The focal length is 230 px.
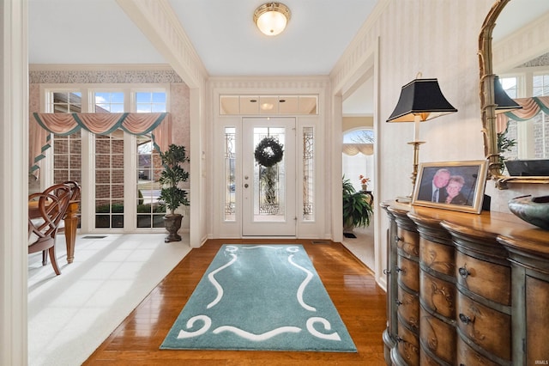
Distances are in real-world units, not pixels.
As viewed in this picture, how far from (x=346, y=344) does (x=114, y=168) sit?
4.66m

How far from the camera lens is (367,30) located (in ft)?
8.87

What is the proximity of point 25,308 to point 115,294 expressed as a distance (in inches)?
50.4

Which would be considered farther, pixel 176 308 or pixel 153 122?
pixel 153 122

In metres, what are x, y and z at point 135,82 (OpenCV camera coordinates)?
(-2.52, -1.82, 4.21)

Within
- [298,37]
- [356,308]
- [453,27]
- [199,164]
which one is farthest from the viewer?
[199,164]

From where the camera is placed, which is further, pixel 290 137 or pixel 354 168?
pixel 354 168

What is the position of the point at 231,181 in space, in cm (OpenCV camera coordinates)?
(-77, -2, 412)

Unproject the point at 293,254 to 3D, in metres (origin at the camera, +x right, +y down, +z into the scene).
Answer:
(0.27, 1.01, 3.28)

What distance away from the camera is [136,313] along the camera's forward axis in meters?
1.92

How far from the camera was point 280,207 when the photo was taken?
4.16 metres

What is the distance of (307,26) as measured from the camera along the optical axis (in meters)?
2.74

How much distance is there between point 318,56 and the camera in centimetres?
341

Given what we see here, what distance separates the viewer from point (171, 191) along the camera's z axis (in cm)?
382

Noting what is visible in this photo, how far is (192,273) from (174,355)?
124 centimetres

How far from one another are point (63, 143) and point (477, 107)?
5889 mm

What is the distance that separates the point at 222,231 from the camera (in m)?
4.11

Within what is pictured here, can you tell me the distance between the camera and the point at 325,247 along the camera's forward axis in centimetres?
366

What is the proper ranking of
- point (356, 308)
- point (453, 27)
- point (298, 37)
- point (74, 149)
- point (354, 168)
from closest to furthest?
point (453, 27) → point (356, 308) → point (298, 37) → point (74, 149) → point (354, 168)

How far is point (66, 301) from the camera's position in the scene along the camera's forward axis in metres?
2.06

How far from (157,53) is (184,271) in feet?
11.0

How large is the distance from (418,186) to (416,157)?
23 cm
